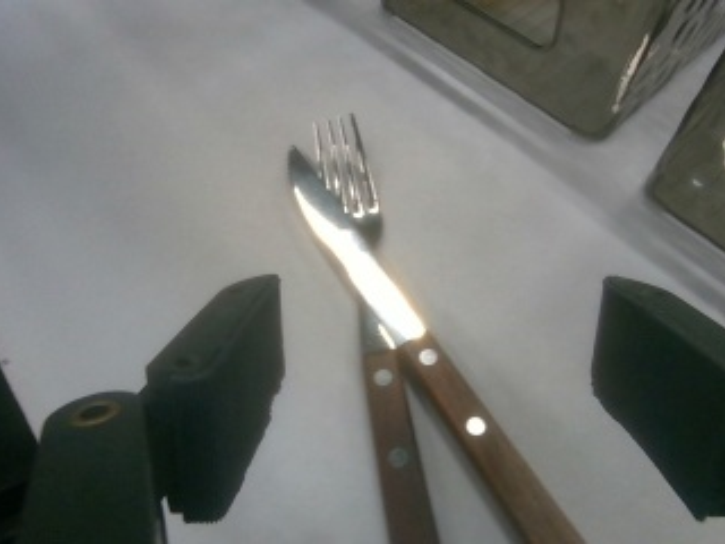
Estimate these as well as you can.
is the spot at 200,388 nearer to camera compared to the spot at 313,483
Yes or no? Yes
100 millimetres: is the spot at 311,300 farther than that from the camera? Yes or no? Yes
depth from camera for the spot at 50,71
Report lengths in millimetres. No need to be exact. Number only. 277
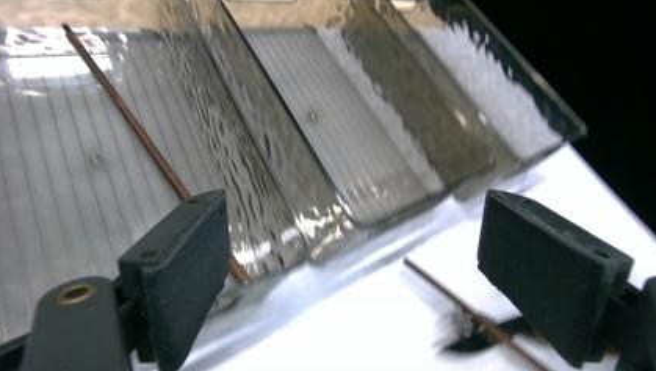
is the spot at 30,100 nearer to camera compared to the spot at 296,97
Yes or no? Yes
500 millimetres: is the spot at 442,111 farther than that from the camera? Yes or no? No
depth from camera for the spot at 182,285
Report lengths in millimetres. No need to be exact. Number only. 72
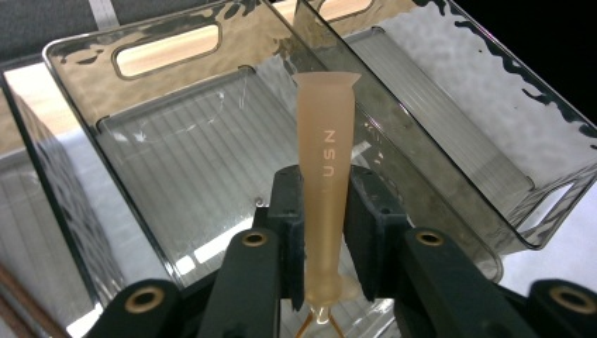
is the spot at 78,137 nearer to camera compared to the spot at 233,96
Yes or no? Yes
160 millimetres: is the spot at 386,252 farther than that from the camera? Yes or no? No
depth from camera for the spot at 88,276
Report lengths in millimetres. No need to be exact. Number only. 130
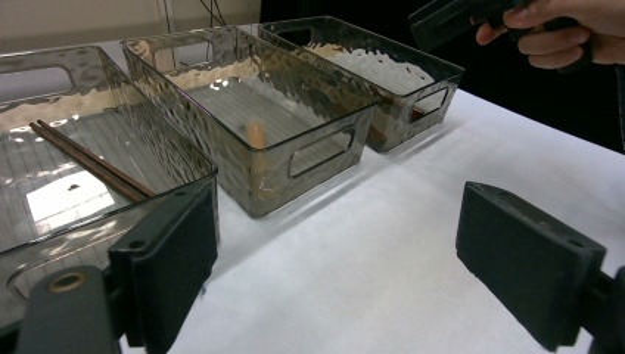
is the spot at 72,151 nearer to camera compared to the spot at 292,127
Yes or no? Yes
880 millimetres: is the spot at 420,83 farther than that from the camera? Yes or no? No
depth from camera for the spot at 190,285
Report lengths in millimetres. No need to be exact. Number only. 84
